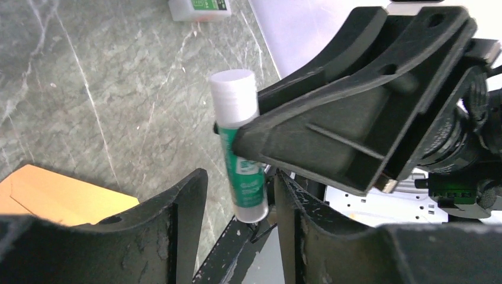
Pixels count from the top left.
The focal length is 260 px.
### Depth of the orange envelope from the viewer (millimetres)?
267

